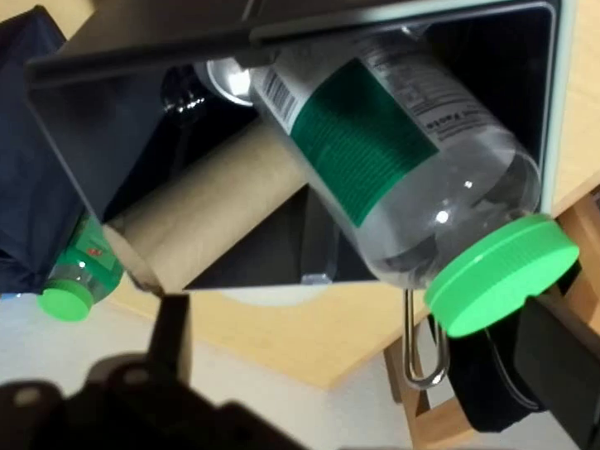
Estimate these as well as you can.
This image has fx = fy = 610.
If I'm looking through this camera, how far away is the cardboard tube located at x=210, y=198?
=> 317 millimetres
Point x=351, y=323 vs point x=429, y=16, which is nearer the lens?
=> Point x=429, y=16
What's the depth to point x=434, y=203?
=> 247 millimetres
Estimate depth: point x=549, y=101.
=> 249 millimetres
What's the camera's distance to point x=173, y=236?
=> 303 millimetres
